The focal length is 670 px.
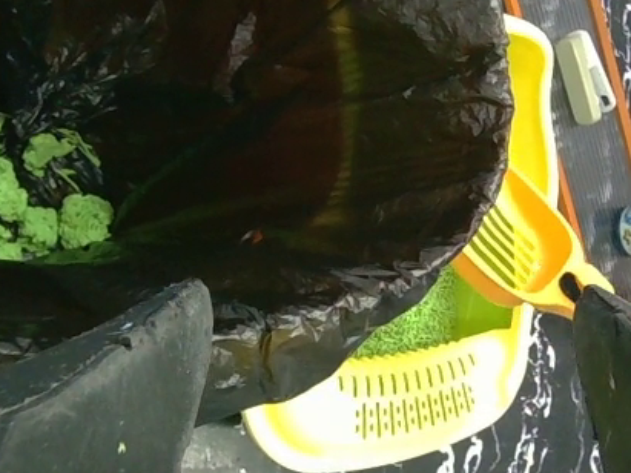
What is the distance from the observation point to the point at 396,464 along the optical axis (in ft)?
1.98

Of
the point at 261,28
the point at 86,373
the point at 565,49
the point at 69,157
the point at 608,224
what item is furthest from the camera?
the point at 608,224

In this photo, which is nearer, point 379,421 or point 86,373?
point 86,373

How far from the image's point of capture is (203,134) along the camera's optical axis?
40.1 centimetres

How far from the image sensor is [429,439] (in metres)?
0.50

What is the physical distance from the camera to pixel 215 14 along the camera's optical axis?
396 mm

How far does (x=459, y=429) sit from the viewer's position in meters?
0.52

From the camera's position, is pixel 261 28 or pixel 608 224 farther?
pixel 608 224

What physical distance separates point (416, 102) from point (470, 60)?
29 mm

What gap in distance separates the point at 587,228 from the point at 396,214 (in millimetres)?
588

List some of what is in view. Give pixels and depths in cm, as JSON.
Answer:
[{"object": "bag-lined bin", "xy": [224, 66], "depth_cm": 38.7}]

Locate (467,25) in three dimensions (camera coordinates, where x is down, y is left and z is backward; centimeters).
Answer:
(-8.7, -6.3, -26.5)

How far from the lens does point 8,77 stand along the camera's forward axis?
398mm

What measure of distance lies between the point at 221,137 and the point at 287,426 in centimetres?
19.0

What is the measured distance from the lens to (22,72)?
0.40 metres

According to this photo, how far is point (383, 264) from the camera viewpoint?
23.3 centimetres

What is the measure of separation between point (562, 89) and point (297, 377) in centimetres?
66.7

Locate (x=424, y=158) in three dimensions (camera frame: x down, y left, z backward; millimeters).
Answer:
(-34, -48, -285)
